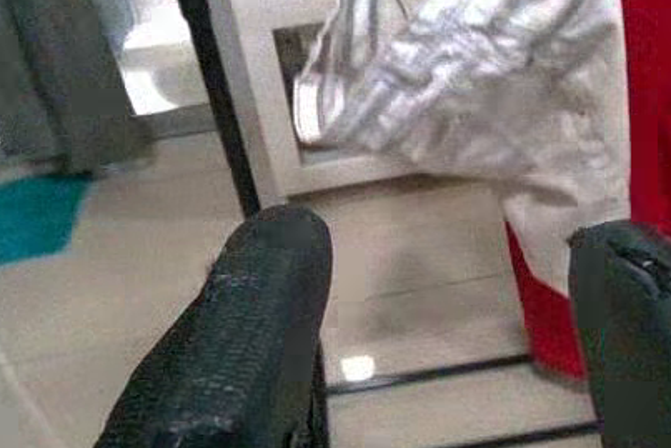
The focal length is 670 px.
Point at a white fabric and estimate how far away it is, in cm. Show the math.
Pixel: (467, 57)
Opposite edges: (317, 44), (623, 44)
Size in the image = 623 - 317 = 306 px
Physical size ≈ 22.6 cm
Distance from the camera = focal length × physical size / size in the image = 670 × 22.6 / 306 = 49.5 cm
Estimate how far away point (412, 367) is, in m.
0.97
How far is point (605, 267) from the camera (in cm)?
8.6
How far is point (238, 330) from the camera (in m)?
0.07
